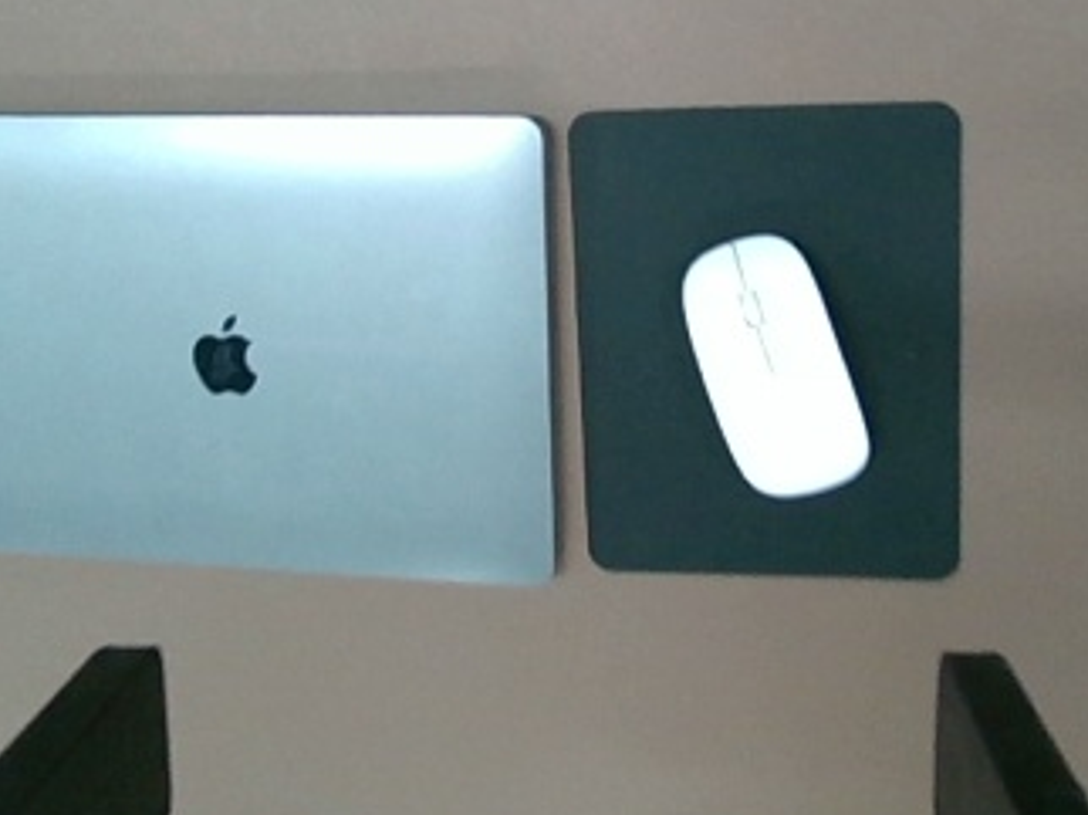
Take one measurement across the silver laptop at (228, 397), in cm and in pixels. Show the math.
Real size ≈ 20.7 cm
Opposite edges: (228, 120), (228, 563)
Size in the image = 563 − 120 = 443 px
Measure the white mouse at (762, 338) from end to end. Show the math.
Real size ≈ 11.0 cm
Opposite edges: (730, 240), (814, 491)
Size in the image = √((814 − 730)² + (491 − 240)²) = 265 px
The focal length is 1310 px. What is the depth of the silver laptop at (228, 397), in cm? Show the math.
Depth = focal length × real size ÷ size in the image = 1310 × 20.7 ÷ 443 = 61.2 cm
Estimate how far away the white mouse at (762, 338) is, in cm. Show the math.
Depth = focal length × real size ÷ size in the image = 1310 × 11.0 ÷ 265 = 54.4 cm
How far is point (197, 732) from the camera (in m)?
0.640
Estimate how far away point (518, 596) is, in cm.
60.2
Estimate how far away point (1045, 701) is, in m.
0.574
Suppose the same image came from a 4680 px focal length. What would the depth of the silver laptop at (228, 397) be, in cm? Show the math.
Depth = focal length × real size ÷ size in the image = 4680 × 20.7 ÷ 443 = 218.7 cm
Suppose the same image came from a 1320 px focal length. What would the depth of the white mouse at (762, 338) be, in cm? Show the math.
Depth = focal length × real size ÷ size in the image = 1320 × 11.0 ÷ 265 = 54.8 cm
